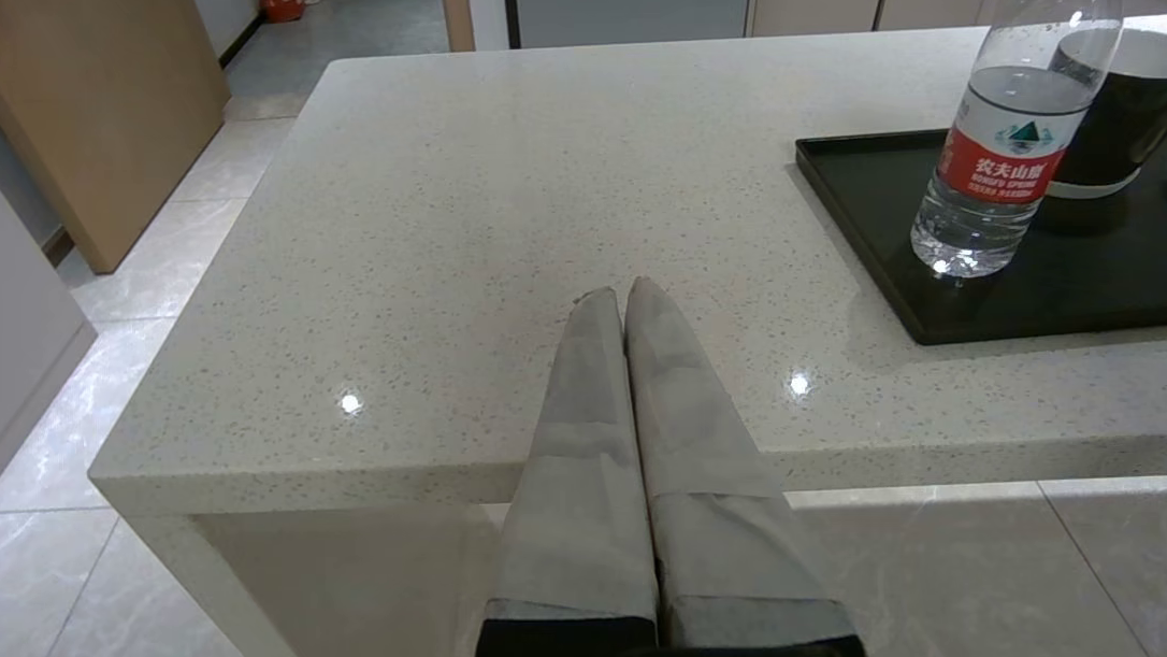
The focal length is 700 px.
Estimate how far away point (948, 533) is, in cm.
109.8
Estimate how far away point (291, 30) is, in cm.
298.9
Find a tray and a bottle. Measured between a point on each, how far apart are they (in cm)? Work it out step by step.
Tray: pixel (1112, 268), depth ≈ 46.2 cm
Bottle: pixel (1051, 42), depth ≈ 36.4 cm
Difference across the image ≈ 15.4 cm
Depth difference = 46.2 - 36.4 = 9.8 cm
Distance = sqrt(difference across the image^2 + depth difference^2) = sqrt(15.4^2 + 9.8^2) = 18.3 cm
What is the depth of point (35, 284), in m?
1.314
